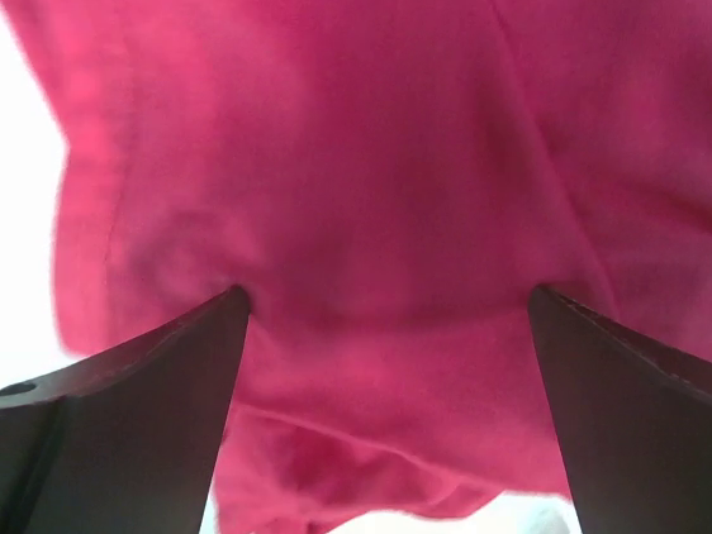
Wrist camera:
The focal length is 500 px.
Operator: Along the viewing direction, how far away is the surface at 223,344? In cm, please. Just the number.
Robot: 13.3
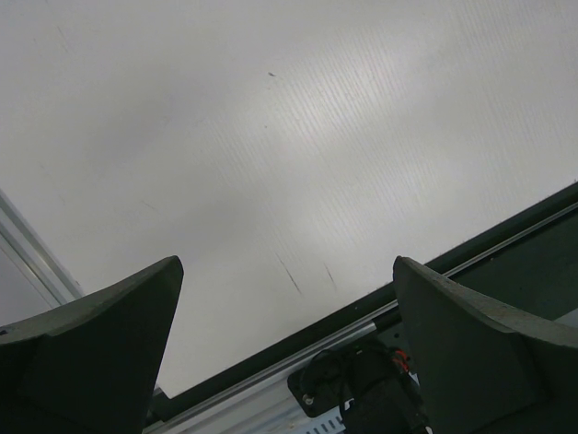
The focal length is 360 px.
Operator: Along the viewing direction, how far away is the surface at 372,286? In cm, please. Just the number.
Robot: 42.9
